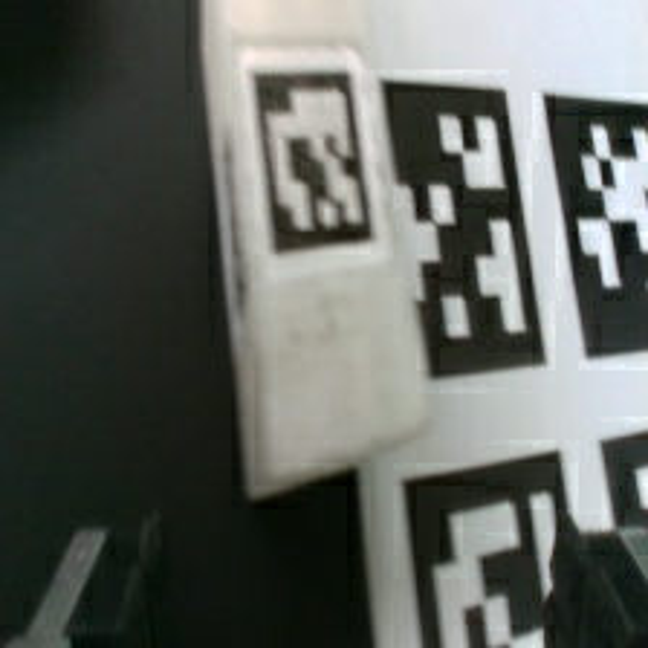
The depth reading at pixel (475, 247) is 127 mm.
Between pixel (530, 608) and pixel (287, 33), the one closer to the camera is pixel (287, 33).
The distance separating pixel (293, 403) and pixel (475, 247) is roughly 73 mm.
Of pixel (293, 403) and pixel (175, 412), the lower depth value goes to pixel (293, 403).
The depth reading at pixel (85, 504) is 89 mm.
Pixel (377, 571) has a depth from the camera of 104 mm.
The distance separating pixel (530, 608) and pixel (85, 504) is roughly 103 mm.
